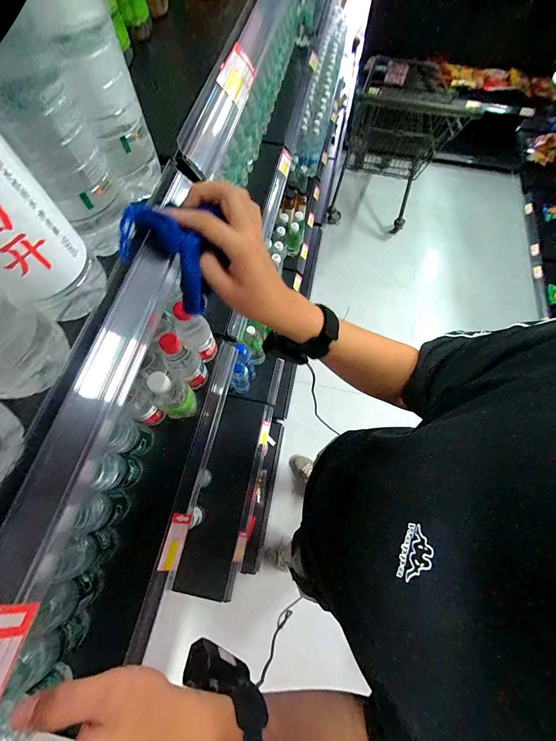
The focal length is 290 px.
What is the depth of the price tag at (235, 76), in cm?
39.2
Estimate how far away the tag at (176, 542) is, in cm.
53.8
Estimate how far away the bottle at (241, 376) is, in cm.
109.6
